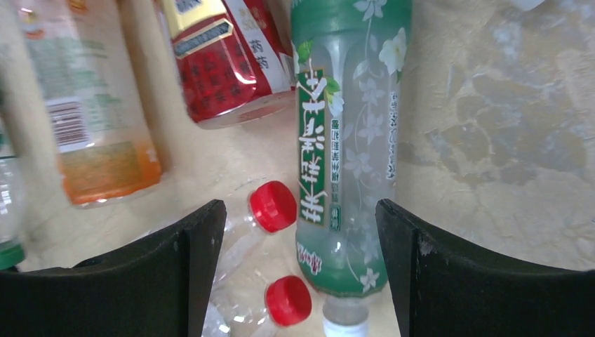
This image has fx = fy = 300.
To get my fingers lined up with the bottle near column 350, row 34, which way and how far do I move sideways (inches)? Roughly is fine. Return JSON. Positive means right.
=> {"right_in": 1}
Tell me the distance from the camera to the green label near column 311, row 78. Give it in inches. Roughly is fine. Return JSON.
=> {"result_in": 6}
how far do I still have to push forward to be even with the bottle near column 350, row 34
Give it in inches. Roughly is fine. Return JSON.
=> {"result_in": 2}
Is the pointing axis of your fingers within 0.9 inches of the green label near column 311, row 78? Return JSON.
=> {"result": false}
